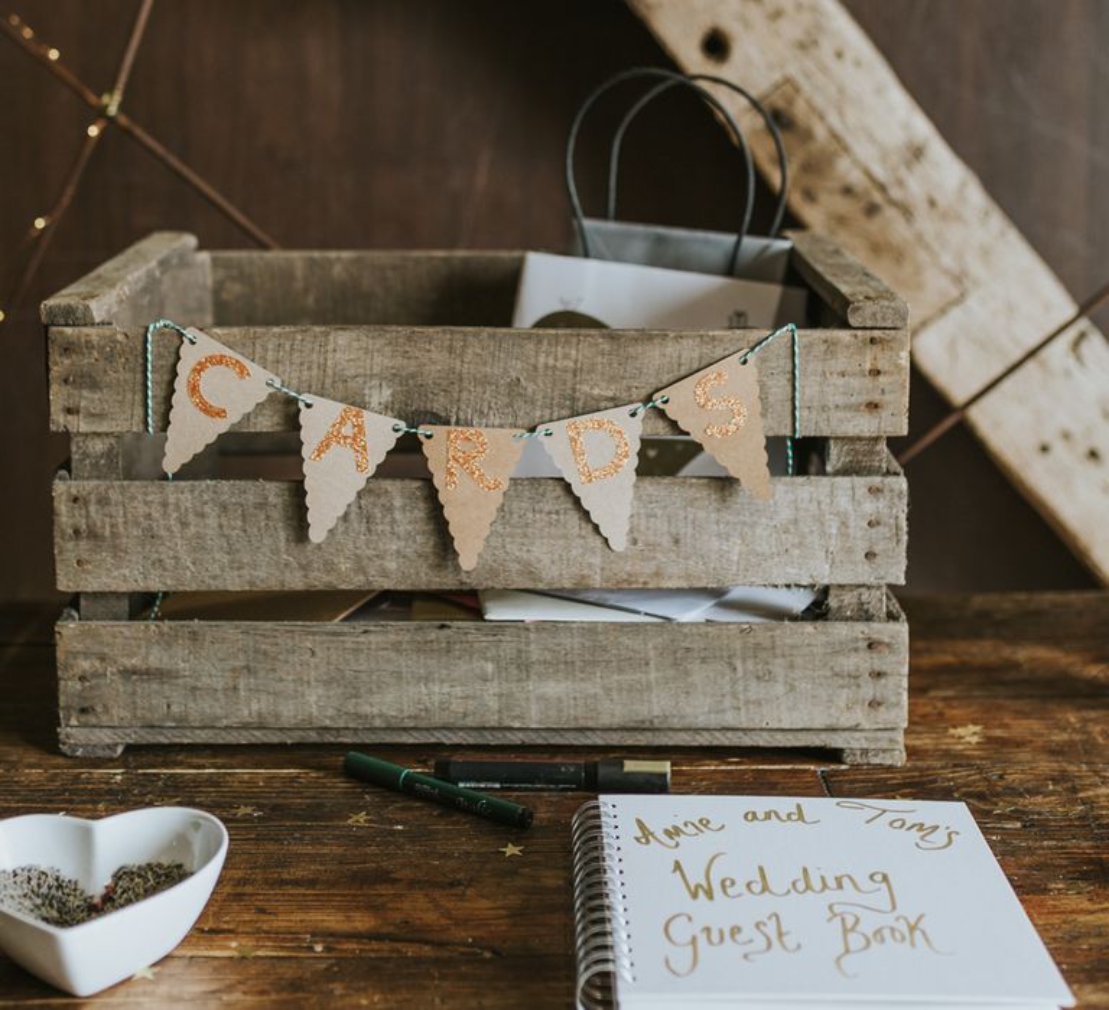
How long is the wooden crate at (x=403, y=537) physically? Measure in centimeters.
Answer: Approximately 49 cm.
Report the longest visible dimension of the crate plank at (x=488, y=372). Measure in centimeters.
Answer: I'd put the crate plank at (x=488, y=372) at 48 cm.
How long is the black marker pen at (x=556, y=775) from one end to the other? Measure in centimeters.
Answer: About 13 cm.
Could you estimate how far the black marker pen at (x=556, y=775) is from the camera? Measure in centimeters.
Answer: The depth is 122 cm.
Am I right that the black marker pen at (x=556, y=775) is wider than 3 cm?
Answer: no
